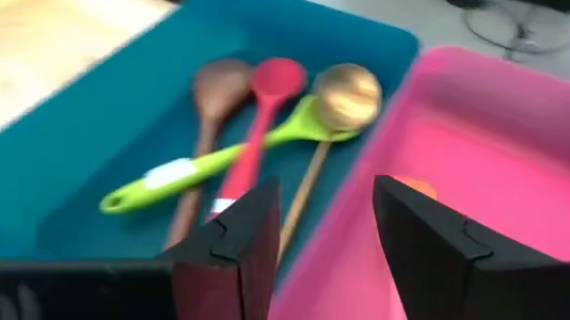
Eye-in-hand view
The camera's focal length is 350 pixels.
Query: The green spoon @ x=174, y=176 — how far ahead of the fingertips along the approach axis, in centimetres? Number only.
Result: 10.5
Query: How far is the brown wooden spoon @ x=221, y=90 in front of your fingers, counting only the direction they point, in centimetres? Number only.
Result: 18.1
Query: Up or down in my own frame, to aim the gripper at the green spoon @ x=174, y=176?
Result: down
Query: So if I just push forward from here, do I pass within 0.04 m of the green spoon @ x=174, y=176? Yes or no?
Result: No.
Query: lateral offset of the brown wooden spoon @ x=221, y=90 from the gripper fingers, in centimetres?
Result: left by 7.0
